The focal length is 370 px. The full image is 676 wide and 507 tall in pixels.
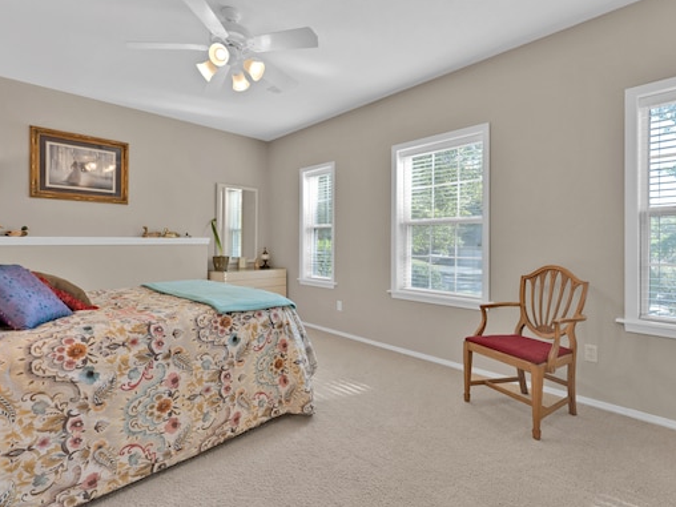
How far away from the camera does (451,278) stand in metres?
3.47

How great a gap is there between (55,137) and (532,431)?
482 centimetres

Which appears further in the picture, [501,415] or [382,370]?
[382,370]

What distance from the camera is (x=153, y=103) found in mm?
4029

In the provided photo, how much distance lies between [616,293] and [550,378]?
726 mm

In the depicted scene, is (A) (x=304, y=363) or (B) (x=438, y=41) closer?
(A) (x=304, y=363)

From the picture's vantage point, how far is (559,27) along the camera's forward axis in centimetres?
267

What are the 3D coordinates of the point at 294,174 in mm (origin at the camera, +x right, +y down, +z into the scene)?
(-612, -1103, 5095)

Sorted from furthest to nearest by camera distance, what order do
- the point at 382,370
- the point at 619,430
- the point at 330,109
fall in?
the point at 330,109
the point at 382,370
the point at 619,430

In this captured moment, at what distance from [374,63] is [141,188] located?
9.86 ft

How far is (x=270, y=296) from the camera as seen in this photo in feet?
7.97

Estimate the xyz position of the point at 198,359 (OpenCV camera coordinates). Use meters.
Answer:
(-0.73, 0.56, 1.93)

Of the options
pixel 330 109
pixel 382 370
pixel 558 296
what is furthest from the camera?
pixel 330 109

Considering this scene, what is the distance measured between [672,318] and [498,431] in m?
1.29

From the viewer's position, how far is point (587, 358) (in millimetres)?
2644

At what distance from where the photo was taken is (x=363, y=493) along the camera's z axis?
1695 millimetres

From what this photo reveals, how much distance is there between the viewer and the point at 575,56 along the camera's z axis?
2.65 metres

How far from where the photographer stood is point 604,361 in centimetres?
257

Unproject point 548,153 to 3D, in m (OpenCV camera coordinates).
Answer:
(1.59, -0.76, 2.81)

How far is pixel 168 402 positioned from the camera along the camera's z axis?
1808mm

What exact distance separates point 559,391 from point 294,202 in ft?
12.0

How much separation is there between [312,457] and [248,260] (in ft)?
12.0
